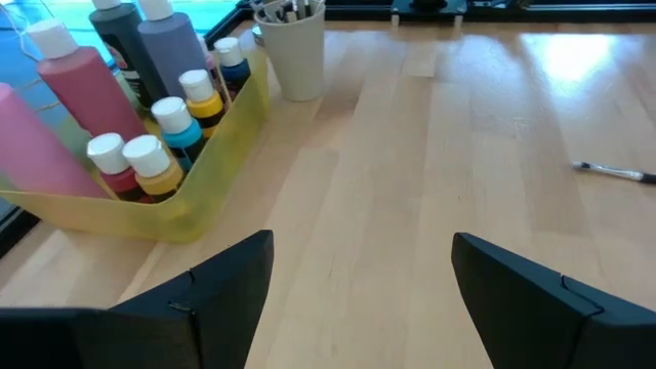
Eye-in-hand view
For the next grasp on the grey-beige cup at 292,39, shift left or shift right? Left.
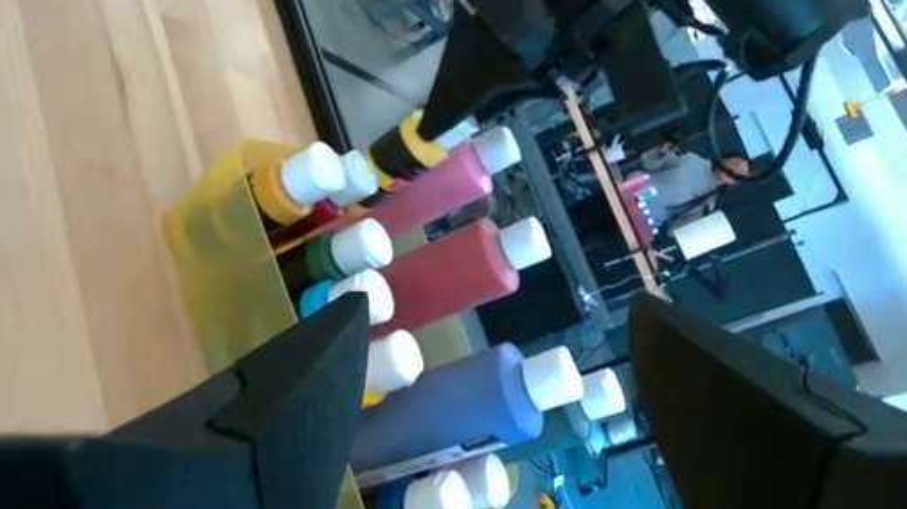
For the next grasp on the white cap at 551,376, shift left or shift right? Right.
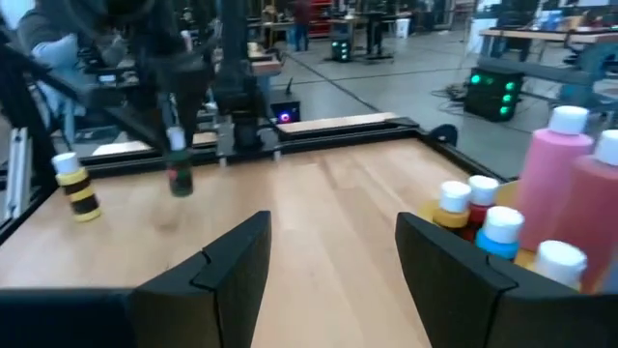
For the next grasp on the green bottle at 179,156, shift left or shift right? Left.
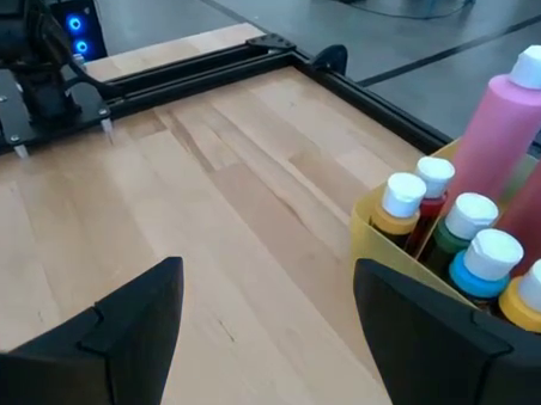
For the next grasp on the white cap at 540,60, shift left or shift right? Right.
